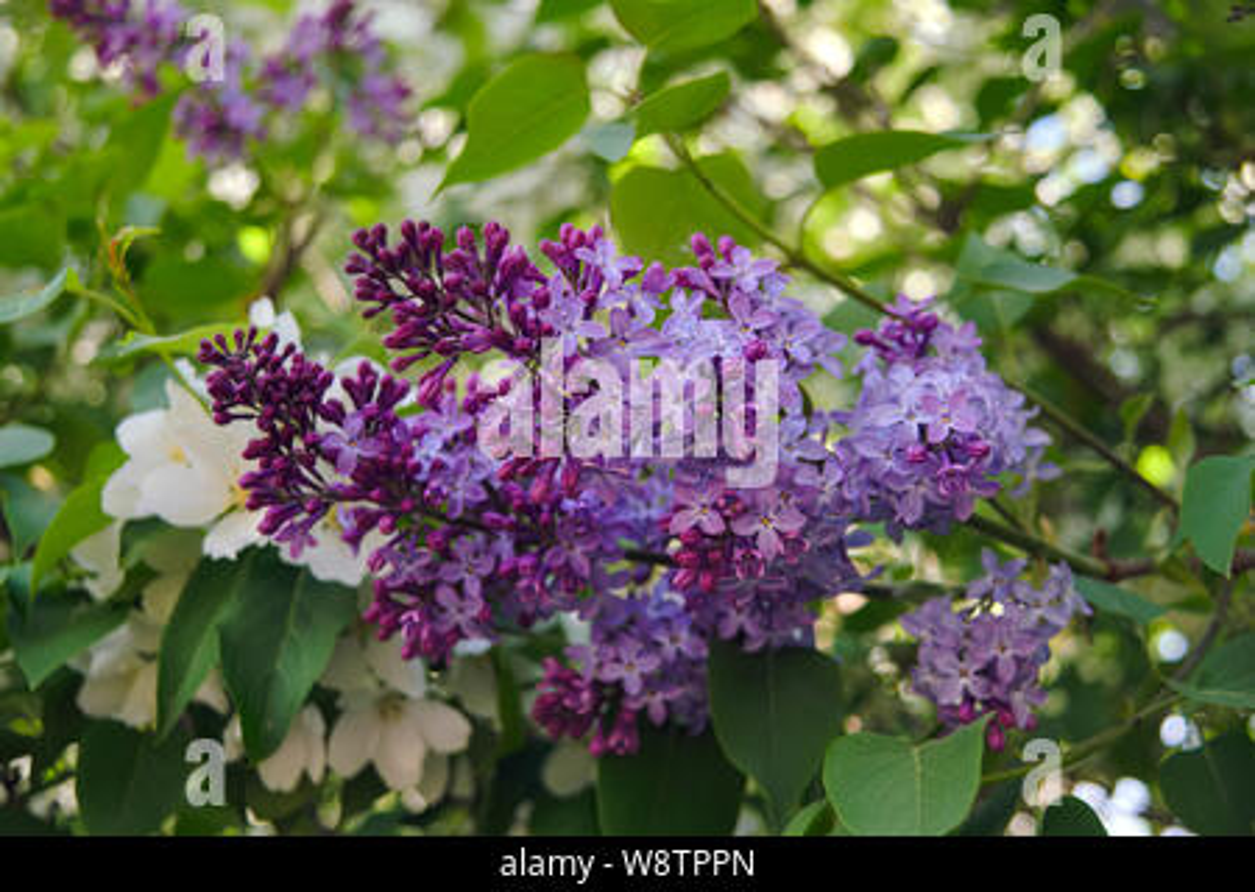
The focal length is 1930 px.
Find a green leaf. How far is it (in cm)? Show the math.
Position in the image: (280, 648)
Endpoints: (249, 756), (299, 572)
Size in the image = sqrt((299 - 249)^2 + (756 - 572)^2) = 191 px
Actual size ≈ 4.3 cm
Distance from the camera = focal length * actual size / size in the image = 1930 * 4.3 / 191 = 43.5 cm
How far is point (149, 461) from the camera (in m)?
0.46
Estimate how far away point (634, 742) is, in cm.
45.7
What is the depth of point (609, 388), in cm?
38.3
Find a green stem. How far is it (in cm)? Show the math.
Position in the image: (771, 235)
Endpoints: (667, 143), (885, 310)
Size in the image = sqrt((885 - 667)^2 + (310 - 143)^2) = 275 px
Actual size ≈ 6.7 cm
Distance from the camera = focal length * actual size / size in the image = 1930 * 6.7 / 275 = 47.0 cm
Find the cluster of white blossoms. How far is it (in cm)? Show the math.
Position in the image: (218, 531)
Endpoints: (118, 430), (436, 798)
Size in the image = sqrt((436 - 118)^2 + (798 - 430)^2) = 486 px
Actual size ≈ 12.0 cm
Distance from the camera = focal length * actual size / size in the image = 1930 * 12.0 / 486 = 47.7 cm
